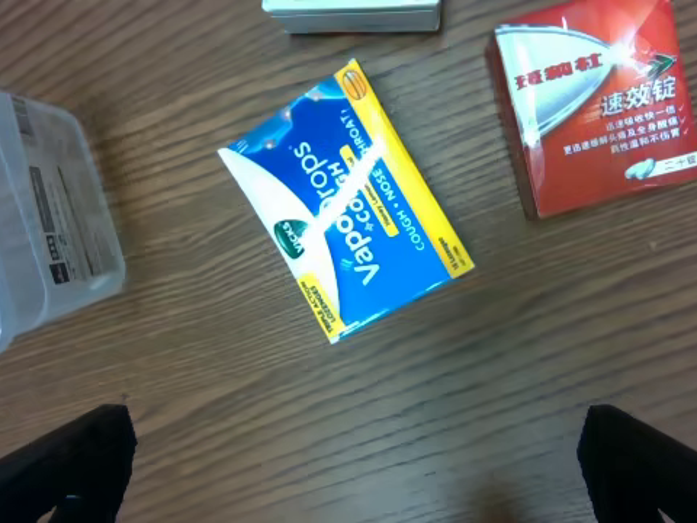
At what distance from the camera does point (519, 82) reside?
205 mm

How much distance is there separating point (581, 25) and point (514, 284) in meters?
0.12

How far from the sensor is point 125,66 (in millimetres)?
267

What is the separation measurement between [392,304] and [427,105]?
0.10 m

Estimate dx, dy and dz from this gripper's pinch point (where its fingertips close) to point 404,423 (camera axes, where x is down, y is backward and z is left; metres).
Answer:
(0.057, -0.172, -0.032)

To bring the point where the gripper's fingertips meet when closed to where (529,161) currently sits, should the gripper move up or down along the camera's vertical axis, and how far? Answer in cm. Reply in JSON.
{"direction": "up", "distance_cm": 7.9}

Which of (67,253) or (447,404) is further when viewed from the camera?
(447,404)

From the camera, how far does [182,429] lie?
0.960 ft

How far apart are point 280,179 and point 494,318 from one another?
0.13 metres

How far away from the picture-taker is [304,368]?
273 millimetres

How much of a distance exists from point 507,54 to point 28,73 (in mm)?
271

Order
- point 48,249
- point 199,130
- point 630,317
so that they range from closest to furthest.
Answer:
point 48,249 < point 630,317 < point 199,130

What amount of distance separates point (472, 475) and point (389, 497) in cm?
5.0

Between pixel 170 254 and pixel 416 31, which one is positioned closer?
pixel 416 31

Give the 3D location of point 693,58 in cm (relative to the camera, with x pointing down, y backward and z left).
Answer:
(-9.5, -21.8, -16.2)

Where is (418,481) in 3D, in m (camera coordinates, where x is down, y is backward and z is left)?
(0.127, -0.270, -0.041)

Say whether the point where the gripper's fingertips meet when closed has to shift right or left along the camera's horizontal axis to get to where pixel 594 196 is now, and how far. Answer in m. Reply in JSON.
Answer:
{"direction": "right", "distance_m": 0.110}

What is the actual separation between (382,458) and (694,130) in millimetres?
224

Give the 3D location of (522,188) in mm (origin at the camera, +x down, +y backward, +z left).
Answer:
(-36, -229, -85)

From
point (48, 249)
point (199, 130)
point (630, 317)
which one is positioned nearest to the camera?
point (48, 249)

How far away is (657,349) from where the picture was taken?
0.783ft

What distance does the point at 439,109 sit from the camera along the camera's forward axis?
0.24 meters

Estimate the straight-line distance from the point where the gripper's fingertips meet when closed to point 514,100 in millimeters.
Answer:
169

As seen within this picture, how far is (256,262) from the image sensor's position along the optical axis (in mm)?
269

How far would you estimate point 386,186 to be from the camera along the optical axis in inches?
8.64

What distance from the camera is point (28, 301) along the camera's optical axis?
7.72 inches

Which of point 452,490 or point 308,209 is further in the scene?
point 452,490
